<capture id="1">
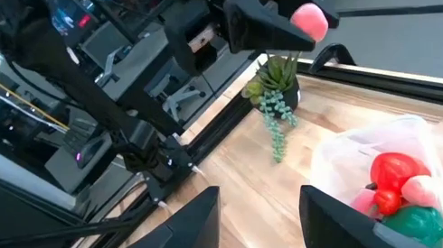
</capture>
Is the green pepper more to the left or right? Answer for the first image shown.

right

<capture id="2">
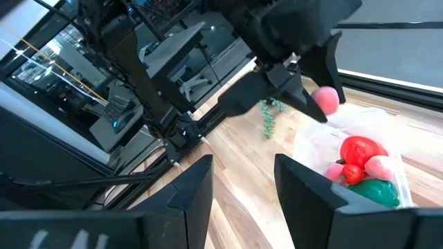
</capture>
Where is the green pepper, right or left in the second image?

right

